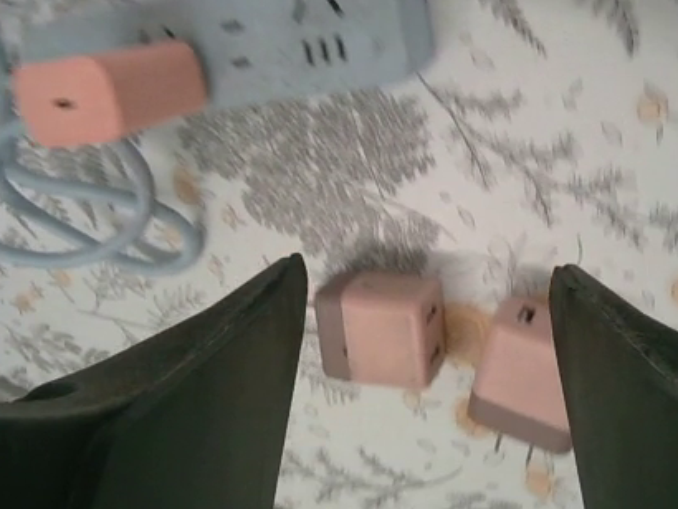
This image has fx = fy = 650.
1. Which side of the pink plug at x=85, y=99, right or left in the camera view, faces away from the pale grey-blue power strip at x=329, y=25?
Left.
2. Which answer, left or right, is the true side of the gripper where the pink plug sits in the camera view?
Left.
